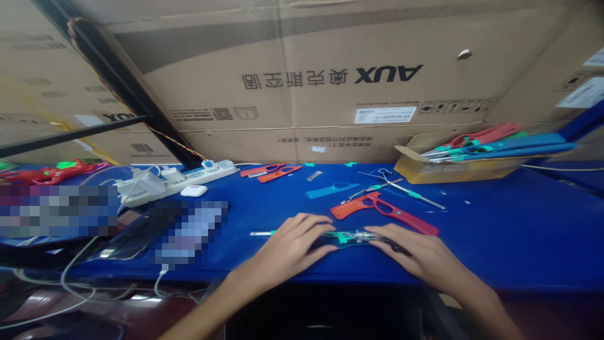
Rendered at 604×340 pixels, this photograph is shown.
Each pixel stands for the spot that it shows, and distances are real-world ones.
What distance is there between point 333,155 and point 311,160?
0.255 ft

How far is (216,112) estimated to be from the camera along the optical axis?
0.406 meters

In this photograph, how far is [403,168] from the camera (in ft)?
1.489

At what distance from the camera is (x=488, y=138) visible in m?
0.377

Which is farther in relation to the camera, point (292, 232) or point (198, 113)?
point (198, 113)

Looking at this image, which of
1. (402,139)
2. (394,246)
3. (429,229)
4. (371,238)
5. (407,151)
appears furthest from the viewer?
(402,139)

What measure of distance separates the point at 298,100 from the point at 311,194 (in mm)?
317

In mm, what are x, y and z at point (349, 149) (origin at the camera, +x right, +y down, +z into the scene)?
(136, -89, 486)

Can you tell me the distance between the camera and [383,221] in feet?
1.047

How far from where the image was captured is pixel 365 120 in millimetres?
407

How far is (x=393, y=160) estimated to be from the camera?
0.534 m

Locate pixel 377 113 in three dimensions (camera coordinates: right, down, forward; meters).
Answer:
(0.180, -0.191, 0.389)

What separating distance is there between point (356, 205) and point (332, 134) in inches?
10.56

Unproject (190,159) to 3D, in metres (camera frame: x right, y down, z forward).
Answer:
(-0.416, -0.047, 0.538)

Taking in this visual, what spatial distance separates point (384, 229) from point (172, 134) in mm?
633

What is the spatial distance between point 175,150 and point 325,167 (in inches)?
19.73

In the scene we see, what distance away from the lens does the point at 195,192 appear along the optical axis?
407mm

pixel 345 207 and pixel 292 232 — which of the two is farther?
pixel 345 207

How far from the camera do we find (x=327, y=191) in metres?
0.403

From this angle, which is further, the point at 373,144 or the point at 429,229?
the point at 373,144

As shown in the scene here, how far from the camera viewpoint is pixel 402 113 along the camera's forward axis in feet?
1.269

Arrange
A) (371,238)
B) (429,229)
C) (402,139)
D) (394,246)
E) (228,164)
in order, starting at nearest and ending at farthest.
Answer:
(394,246)
(371,238)
(429,229)
(402,139)
(228,164)

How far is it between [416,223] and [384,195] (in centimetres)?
11.0
